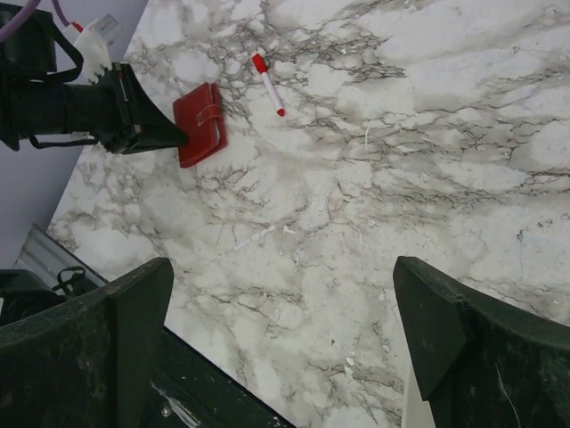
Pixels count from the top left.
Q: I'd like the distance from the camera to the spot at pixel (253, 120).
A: 50.6 cm
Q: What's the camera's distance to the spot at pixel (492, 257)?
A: 32.1 cm
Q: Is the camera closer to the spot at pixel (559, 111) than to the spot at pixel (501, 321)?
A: No
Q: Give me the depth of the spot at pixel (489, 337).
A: 7.7 cm
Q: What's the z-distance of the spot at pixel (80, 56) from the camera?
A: 43.6 cm
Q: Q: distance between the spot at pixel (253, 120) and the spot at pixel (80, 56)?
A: 20.6 cm
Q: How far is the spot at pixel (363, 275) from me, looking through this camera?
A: 37.7 cm
